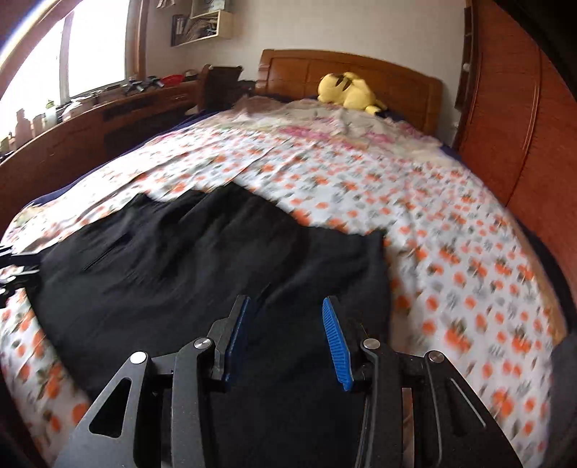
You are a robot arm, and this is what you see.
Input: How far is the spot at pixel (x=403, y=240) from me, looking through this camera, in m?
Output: About 0.319 meters from the camera.
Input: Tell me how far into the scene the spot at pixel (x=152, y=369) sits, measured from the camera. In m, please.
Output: That's 0.059 meters.
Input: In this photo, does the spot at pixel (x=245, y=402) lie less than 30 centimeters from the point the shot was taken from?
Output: yes
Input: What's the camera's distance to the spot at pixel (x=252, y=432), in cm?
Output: Around 11.1 centimeters.
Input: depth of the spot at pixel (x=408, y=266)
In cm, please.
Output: Somewhere near 27.4 centimeters.
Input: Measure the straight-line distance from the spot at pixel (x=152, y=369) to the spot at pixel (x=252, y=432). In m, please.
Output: Approximately 0.104 meters.
